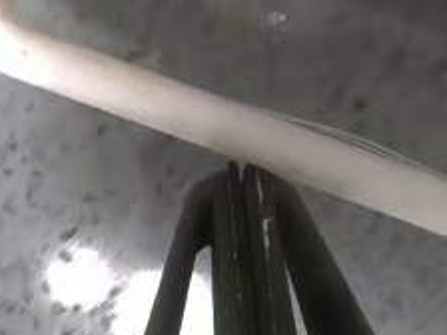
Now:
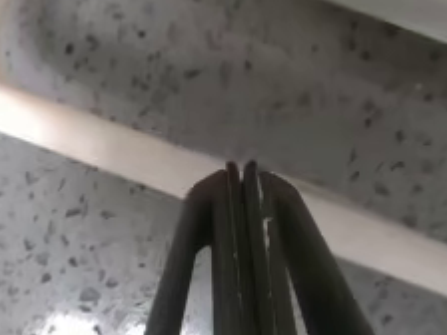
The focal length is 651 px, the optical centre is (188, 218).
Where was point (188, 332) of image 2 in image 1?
hidden
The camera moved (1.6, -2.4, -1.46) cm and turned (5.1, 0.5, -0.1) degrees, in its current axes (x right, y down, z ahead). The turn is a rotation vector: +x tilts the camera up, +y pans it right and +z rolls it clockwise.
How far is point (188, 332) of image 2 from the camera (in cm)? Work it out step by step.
Same point in image 1: hidden, so can't triangulate
Depth by eye ≈ 17.7 cm
